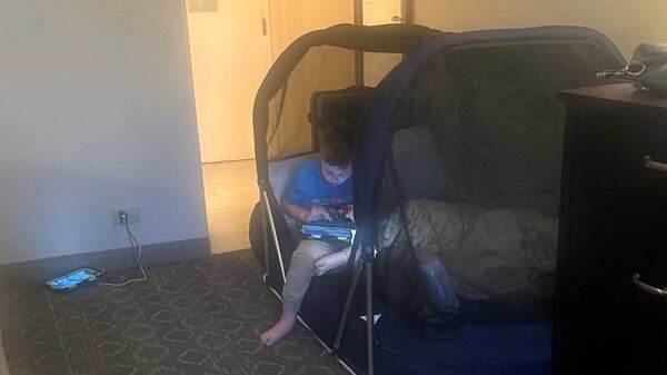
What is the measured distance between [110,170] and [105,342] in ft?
2.83

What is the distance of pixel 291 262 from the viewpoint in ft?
7.42

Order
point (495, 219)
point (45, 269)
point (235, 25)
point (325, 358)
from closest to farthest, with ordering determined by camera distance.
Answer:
point (495, 219), point (325, 358), point (45, 269), point (235, 25)

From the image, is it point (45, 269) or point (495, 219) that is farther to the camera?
point (45, 269)

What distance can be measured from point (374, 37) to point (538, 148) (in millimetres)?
716

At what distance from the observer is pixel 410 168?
1769 mm

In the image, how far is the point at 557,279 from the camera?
59.1 inches

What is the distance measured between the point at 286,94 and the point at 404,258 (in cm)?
98

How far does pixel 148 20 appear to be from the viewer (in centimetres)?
273

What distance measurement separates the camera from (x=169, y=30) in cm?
277

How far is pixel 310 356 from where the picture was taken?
2.18 meters

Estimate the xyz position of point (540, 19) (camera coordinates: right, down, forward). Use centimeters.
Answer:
(74, -60, 223)

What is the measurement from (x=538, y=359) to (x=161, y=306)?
1517 mm

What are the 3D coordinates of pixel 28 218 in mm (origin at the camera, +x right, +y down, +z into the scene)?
(-1366, 139, 2793)

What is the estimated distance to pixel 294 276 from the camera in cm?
222

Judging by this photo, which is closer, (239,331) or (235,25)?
(239,331)

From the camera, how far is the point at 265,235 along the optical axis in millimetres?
2627

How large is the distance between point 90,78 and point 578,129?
2.13m

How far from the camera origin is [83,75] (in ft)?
8.89

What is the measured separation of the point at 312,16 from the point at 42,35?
6.28 feet

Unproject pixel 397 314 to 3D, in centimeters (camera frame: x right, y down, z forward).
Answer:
(19, 38, 186)

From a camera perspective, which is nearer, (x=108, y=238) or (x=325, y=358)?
(x=325, y=358)

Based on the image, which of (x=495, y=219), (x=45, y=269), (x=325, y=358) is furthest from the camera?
(x=45, y=269)
